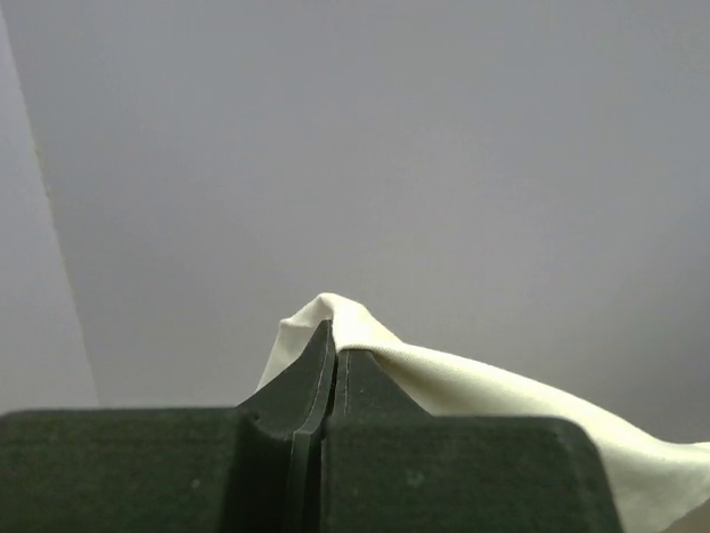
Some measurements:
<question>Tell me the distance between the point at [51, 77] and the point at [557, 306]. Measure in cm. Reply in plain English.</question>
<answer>I get 76.8 centimeters.</answer>
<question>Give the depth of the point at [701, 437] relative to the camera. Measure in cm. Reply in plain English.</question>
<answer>It's roughly 91.7 centimeters from the lens.</answer>
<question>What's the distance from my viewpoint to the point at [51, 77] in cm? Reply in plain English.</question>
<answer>I'd estimate 51.1 centimeters.</answer>
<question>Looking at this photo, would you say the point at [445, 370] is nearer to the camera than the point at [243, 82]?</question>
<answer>yes</answer>
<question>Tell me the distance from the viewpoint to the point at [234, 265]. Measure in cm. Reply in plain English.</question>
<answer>Estimated at 63.8 centimeters.</answer>
